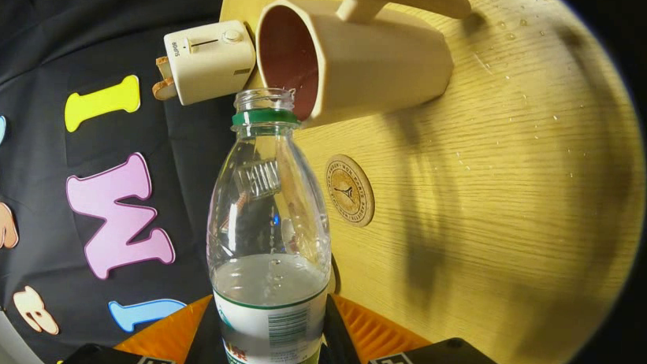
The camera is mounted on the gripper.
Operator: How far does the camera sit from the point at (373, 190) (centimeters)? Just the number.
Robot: 26.7
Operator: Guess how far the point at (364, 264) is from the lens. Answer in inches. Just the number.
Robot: 12.3
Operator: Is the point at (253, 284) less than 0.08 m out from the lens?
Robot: no
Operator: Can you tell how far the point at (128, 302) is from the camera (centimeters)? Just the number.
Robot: 48.5
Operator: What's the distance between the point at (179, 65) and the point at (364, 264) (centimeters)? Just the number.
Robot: 43.4
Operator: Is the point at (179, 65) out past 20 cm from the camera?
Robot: yes
